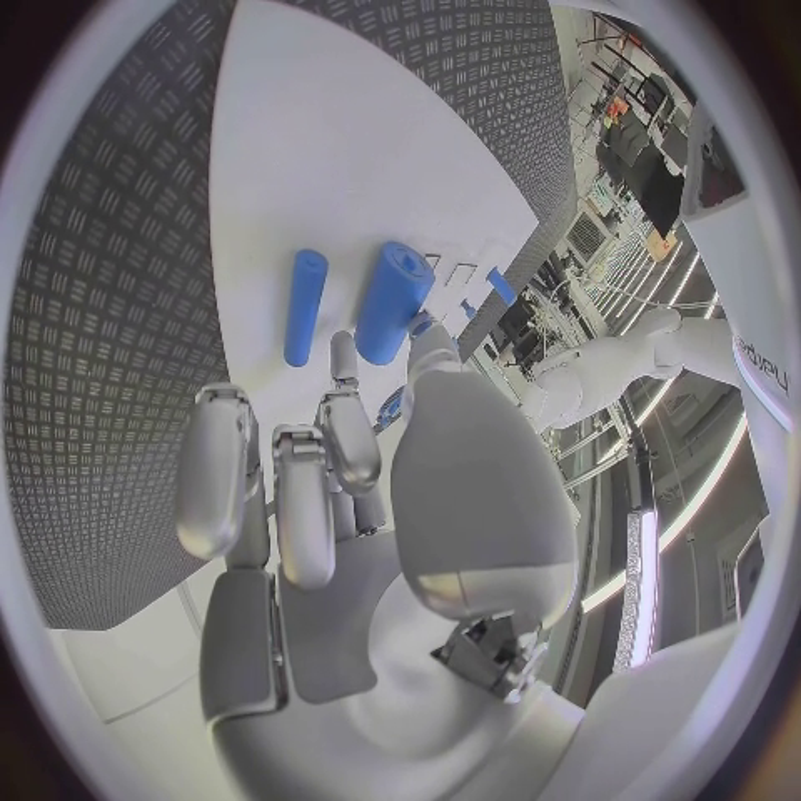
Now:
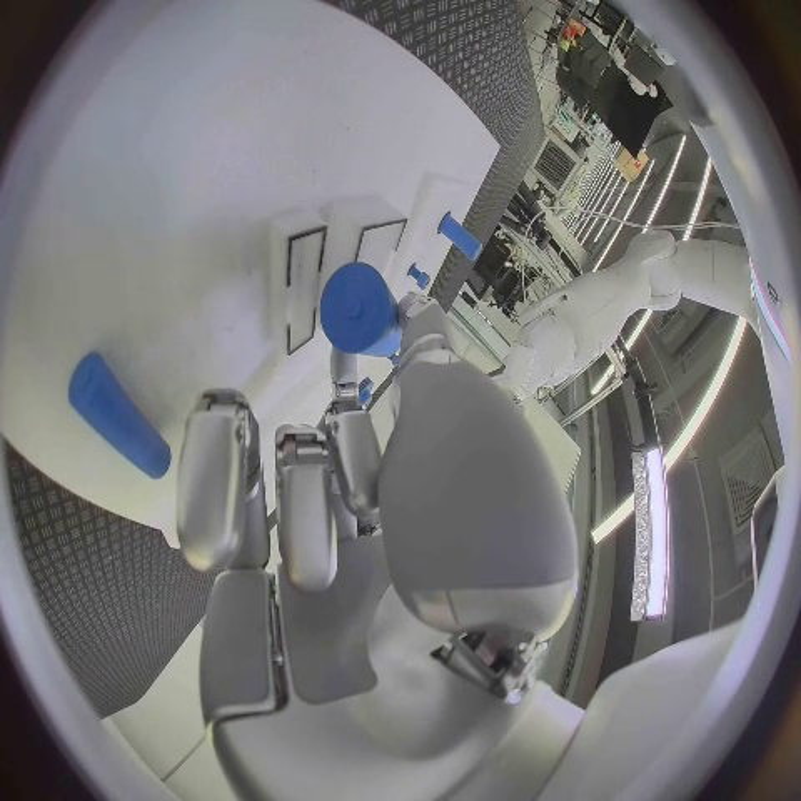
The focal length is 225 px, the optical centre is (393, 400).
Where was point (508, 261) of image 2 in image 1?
[531, 321]
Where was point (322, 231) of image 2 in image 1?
[438, 257]
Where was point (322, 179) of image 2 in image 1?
[441, 226]
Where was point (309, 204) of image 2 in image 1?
[431, 238]
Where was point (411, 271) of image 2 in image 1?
[463, 304]
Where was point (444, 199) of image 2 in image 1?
[495, 256]
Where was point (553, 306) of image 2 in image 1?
[566, 361]
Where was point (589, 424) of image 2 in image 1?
[592, 495]
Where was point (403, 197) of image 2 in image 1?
[472, 249]
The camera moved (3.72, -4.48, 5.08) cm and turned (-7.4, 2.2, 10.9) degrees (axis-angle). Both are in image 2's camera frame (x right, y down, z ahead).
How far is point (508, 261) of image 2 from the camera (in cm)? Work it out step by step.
In image 1: (531, 321)
Lens distortion: too large to triangulate
Estimated depth ≈ 141.0 cm
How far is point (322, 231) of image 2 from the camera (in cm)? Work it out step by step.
In image 1: (438, 257)
Lens distortion: too large to triangulate
Estimated depth ≈ 7.9 cm
